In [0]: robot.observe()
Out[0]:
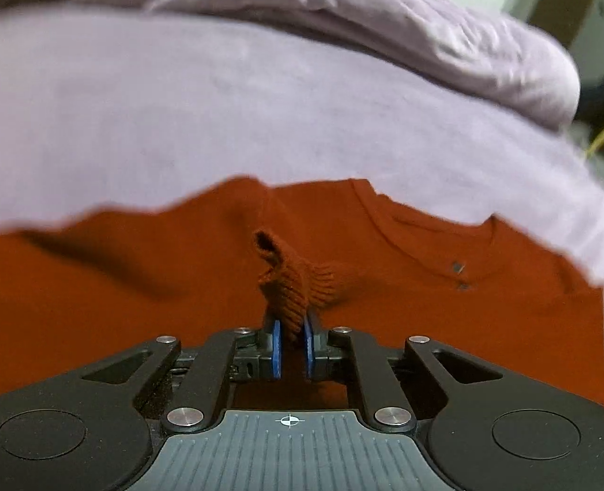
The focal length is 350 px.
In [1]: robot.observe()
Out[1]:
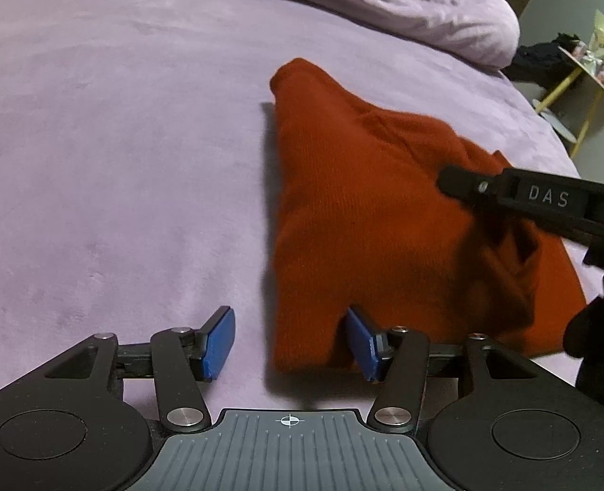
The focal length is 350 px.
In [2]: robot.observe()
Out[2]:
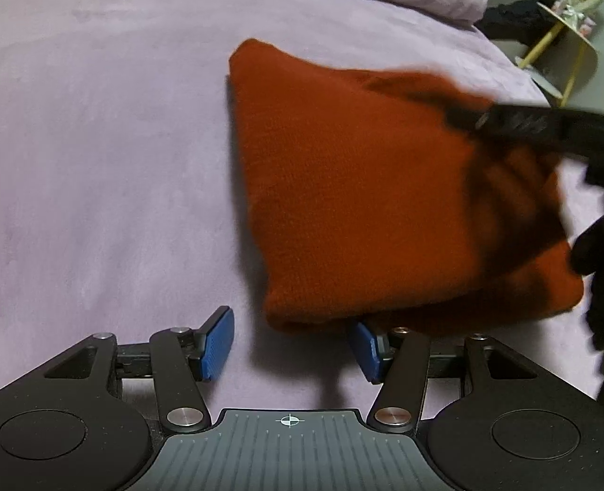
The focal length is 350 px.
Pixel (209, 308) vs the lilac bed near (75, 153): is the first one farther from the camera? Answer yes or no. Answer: No
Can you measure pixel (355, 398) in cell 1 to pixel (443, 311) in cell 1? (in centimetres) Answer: 6.5
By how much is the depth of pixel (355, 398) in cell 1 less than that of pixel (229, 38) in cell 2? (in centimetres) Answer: 15.8
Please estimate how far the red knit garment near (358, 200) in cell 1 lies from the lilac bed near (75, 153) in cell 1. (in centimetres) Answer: 20.3
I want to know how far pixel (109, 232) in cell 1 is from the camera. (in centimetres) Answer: 18.9
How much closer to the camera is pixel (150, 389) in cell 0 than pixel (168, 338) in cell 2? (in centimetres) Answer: 2.5
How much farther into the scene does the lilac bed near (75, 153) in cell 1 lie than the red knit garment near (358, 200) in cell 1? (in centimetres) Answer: 3.3
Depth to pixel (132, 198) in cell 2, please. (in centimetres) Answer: 18.9
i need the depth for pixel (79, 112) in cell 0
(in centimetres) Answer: 30.1
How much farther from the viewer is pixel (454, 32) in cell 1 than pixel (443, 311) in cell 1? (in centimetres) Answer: 46.7
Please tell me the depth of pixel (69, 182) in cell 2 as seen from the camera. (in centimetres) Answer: 18.3
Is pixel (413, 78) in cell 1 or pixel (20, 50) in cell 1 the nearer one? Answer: pixel (20, 50) in cell 1
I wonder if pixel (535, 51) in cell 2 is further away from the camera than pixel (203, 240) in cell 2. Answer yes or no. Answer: Yes
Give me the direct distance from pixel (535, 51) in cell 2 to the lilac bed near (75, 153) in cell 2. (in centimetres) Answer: 209.6
